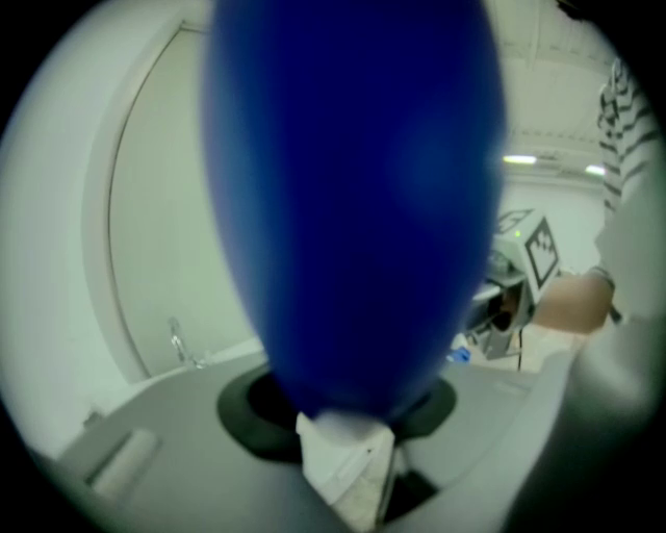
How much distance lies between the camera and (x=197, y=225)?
0.493 metres

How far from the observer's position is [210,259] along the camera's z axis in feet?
1.786

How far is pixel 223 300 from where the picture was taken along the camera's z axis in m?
0.587

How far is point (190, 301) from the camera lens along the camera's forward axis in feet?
1.583

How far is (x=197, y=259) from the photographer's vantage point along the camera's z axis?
502 millimetres

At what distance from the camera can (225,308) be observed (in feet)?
1.945

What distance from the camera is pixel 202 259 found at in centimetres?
51.8

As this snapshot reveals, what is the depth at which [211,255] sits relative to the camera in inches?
21.51
